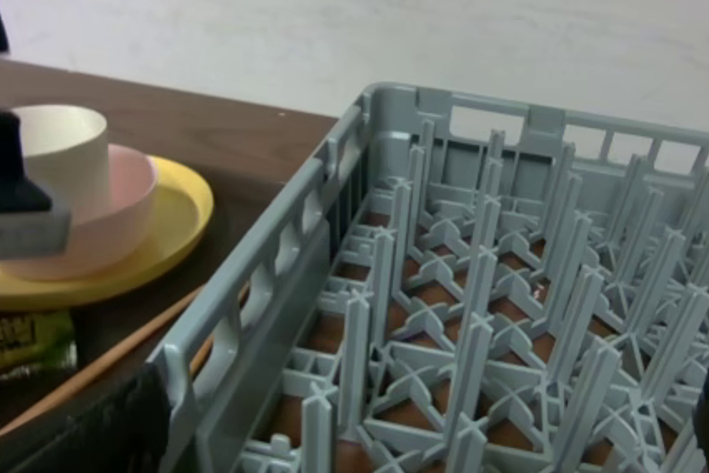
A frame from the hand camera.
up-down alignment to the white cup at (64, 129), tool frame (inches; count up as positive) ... -0.9
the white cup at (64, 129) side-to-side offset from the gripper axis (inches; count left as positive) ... +9.1
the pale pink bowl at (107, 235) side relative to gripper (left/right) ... left
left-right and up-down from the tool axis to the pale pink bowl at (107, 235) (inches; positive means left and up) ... (+7.8, -3.3)
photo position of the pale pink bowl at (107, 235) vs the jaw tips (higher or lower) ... higher
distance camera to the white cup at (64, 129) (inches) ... 13.5
